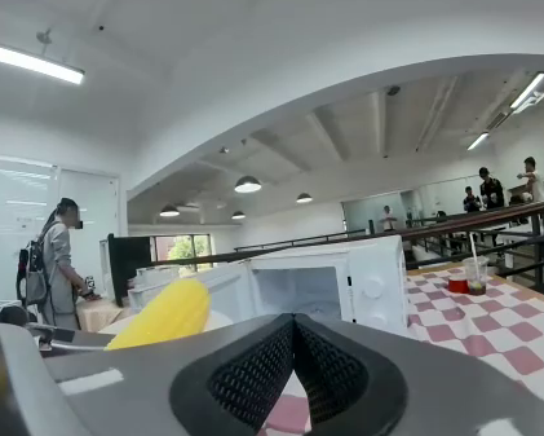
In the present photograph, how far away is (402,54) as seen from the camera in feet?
3.361

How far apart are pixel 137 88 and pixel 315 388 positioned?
3545 mm

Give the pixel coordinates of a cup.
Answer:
[476,274]

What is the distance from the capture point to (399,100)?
9.654ft

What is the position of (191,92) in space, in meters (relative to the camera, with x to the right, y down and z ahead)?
(-1.013, -1.519, 2.101)

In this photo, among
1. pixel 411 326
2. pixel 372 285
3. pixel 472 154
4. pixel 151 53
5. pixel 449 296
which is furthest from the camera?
pixel 472 154

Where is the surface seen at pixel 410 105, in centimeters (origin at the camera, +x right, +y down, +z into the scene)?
(273.0, -228.8, 302.3)

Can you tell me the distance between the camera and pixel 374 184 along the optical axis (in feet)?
14.611

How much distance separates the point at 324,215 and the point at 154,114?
157.37 inches

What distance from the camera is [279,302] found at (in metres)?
0.697

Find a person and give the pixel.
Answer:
[56,255]

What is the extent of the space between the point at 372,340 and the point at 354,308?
14.77 inches

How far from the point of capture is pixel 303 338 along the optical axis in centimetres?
9.4

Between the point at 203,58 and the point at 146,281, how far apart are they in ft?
8.194

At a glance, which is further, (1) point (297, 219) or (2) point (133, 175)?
(1) point (297, 219)

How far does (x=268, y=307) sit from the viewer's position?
0.639 meters

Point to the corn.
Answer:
[159,315]

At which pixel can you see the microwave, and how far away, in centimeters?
(321,282), 70.2 centimeters

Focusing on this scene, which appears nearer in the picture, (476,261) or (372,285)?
(372,285)

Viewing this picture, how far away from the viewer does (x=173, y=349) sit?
69 millimetres

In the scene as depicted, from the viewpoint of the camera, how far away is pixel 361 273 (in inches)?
14.42
